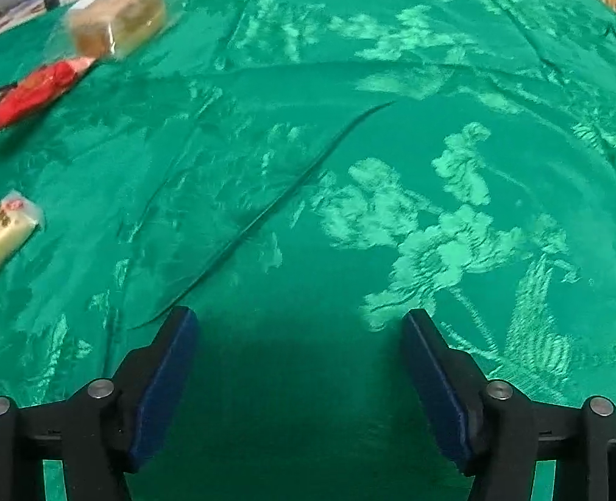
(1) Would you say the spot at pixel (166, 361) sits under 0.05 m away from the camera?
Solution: no
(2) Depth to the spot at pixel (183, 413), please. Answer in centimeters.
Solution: roughly 11.5 cm
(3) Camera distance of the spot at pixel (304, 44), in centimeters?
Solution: roughly 23.8 cm
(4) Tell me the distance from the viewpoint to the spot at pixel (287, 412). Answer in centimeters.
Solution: roughly 11.4 cm
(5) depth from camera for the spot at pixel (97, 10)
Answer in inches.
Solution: roughly 9.1 in
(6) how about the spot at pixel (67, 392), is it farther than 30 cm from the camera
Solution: no
